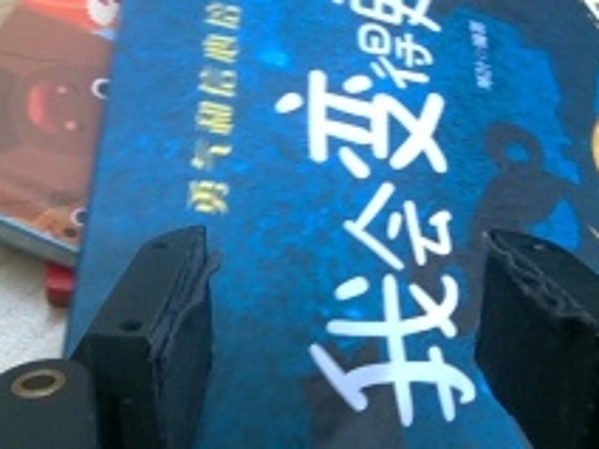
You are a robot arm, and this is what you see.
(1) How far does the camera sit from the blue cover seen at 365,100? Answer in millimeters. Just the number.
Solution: 141
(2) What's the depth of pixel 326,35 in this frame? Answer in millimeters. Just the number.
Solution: 148
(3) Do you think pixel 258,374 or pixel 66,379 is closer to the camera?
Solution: pixel 66,379
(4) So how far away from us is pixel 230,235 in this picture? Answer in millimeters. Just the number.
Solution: 107
